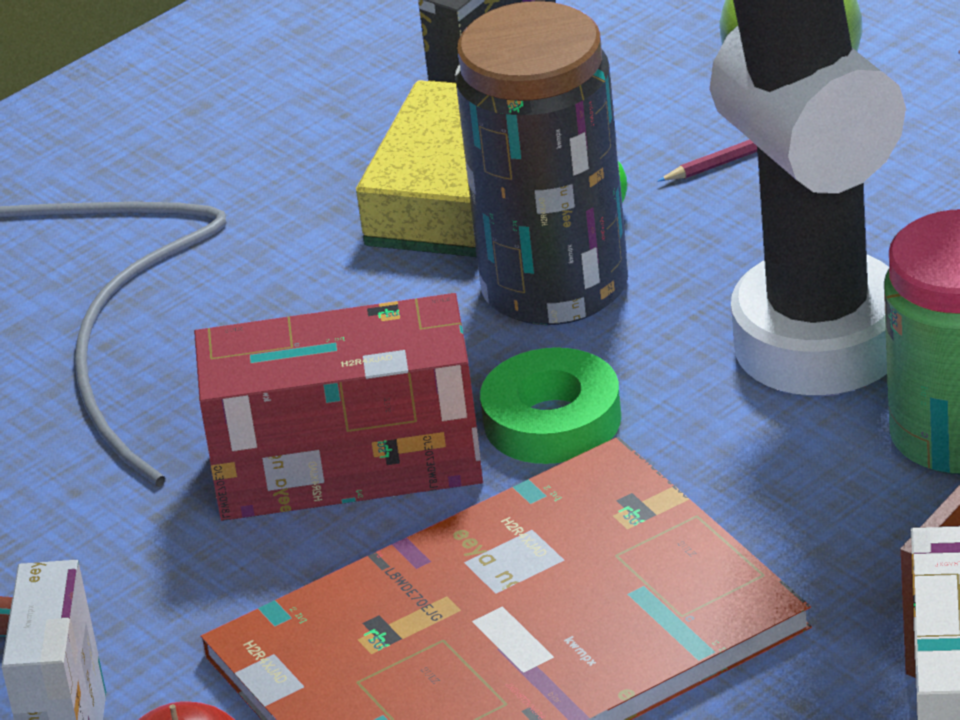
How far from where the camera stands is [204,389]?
1784 mm

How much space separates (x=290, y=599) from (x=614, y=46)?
0.50 metres

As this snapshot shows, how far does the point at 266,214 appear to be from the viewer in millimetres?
2027

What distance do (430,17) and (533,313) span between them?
222 mm

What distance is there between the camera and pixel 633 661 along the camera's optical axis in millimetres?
1694

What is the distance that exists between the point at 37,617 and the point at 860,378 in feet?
1.45

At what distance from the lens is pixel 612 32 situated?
213.7cm

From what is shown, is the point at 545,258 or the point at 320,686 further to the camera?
the point at 545,258

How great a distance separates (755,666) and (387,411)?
22.3 cm

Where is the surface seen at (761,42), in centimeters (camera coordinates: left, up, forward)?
(-13.1, 14.8, 174.8)

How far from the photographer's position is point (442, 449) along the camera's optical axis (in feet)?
5.94

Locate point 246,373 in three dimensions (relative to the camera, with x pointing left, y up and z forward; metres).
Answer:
(0.111, -0.006, 1.791)

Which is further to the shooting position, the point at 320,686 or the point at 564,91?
the point at 564,91

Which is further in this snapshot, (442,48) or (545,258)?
(442,48)

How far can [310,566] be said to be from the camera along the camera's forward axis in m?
1.79

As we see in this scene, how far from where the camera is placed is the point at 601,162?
1.87 metres

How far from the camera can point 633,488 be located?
1791 mm
